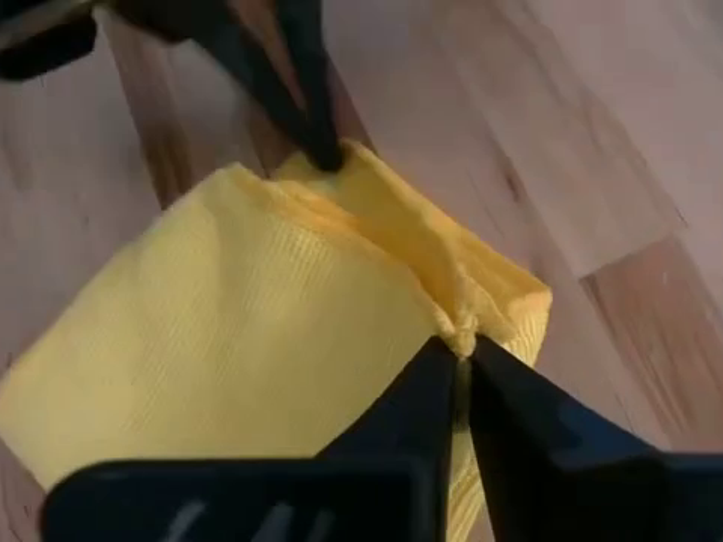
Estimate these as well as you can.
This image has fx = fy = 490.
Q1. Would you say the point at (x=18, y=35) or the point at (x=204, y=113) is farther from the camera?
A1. the point at (x=204, y=113)

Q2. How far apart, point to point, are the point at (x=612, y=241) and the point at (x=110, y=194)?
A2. approximately 197 millimetres

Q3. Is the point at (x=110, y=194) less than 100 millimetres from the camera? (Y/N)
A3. N

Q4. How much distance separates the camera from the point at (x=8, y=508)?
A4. approximately 185 millimetres

